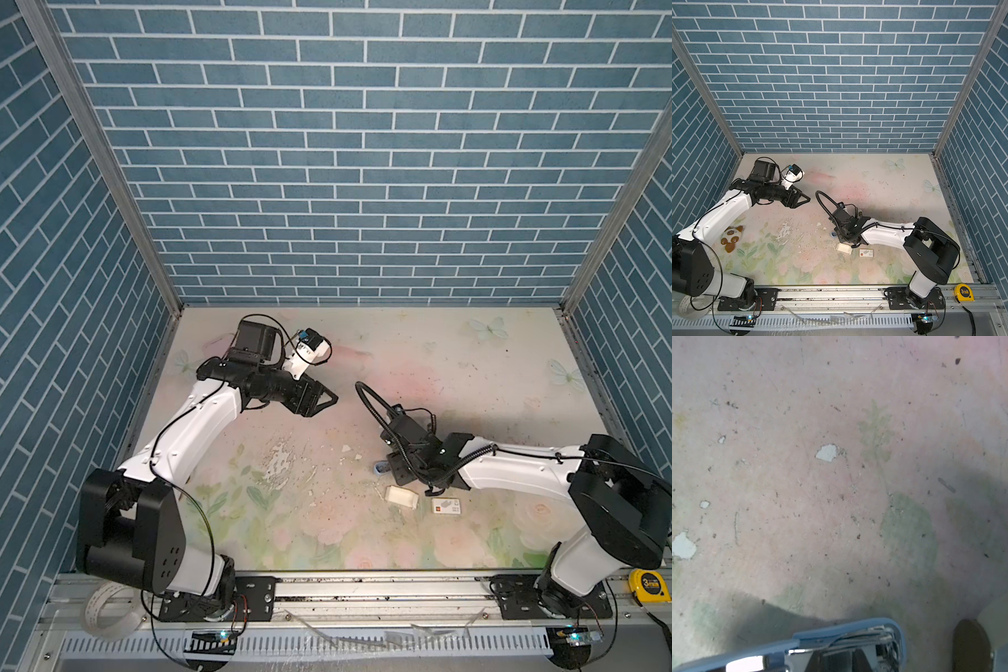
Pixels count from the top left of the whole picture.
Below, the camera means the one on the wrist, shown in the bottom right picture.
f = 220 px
| TCP delta to the blue stapler at (755,666) | left by 3.6 cm; down by 0.8 cm; forward by 0.4 cm |
